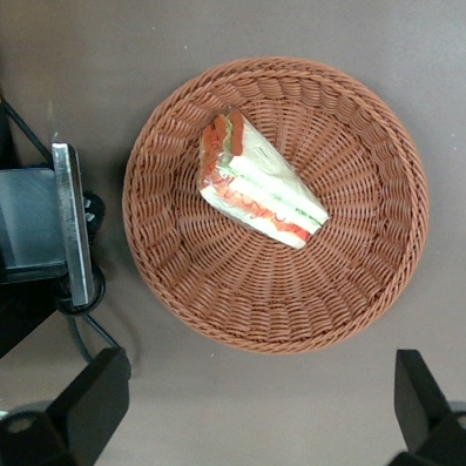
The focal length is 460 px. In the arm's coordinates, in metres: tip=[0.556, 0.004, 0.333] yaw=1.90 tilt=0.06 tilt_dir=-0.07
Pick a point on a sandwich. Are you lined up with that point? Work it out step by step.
Sandwich: pixel (258, 186)
Where the gripper would land: (290, 206)
Gap right in the picture ≈ -0.024 m
Gap up in the picture ≈ 0.024 m
Picture right, in the arm's axes = (cos(yaw), sin(yaw)) = (cos(1.90), sin(1.90)) = (-0.323, 0.946)
Picture up, in the arm's axes = (-sin(yaw), cos(yaw)) = (-0.946, -0.323)
Move = gap right × picture right + gap up × picture up = -0.024 × (-0.323, 0.946) + 0.024 × (-0.946, -0.323) = (-0.015, -0.030) m
Goal = tip + move = (0.556, 0.004) + (-0.015, -0.030) = (0.541, -0.026) m
Length of the move = √((-0.015)² + (-0.030)²) = 0.034 m
Lined up (within 0.02 m)? 0.034 ≥ 0.02, so no
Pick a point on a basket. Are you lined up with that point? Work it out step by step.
Basket: pixel (372, 275)
Where the gripper would land: (290, 206)
Gap right in the picture ≈ 0.083 m
Gap up in the picture ≈ -0.085 m
Picture right, in the arm's axes = (cos(yaw), sin(yaw)) = (cos(1.90), sin(1.90)) = (-0.323, 0.946)
Picture up, in the arm's axes = (-sin(yaw), cos(yaw)) = (-0.946, -0.323)
Move = gap right × picture right + gap up × picture up = 0.083 × (-0.323, 0.946) + (-0.085) × (-0.946, -0.323) = (0.054, 0.106) m
Goal = tip + move = (0.556, 0.004) + (0.054, 0.106) = (0.610, 0.110) m
Length of the move = √(0.054² + 0.106²) = 0.119 m
Lined up (within 0.02 m)? 0.119 ≥ 0.02, so no
